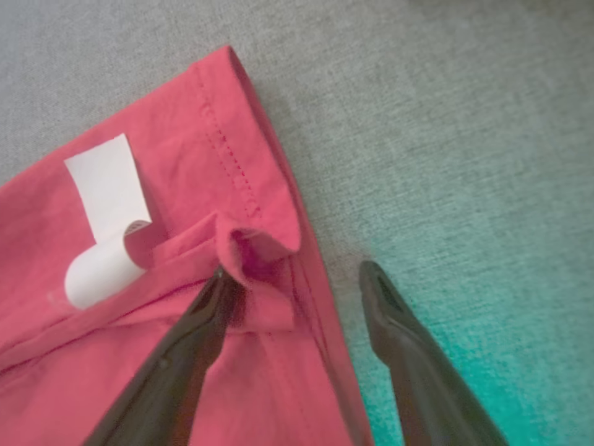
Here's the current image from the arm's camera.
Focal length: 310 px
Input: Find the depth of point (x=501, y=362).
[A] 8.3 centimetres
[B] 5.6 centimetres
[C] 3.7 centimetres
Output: A
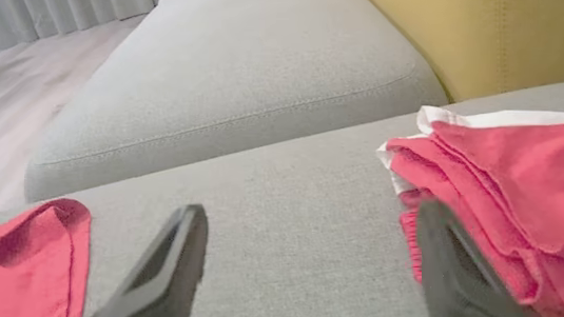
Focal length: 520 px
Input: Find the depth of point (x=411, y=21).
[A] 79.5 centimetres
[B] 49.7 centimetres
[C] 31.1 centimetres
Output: A
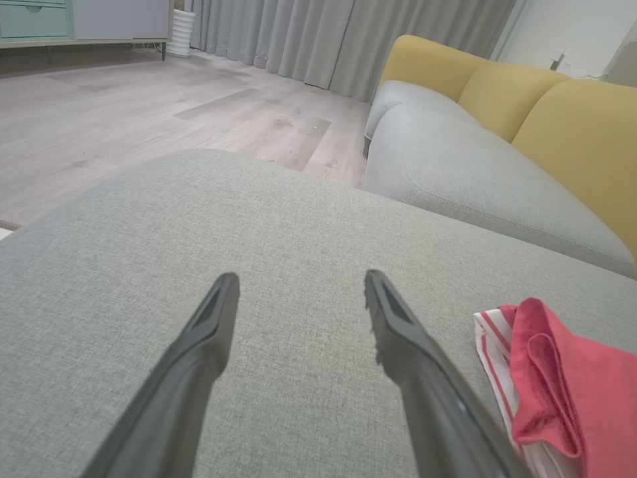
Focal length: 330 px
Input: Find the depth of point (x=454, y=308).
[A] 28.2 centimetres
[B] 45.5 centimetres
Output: A
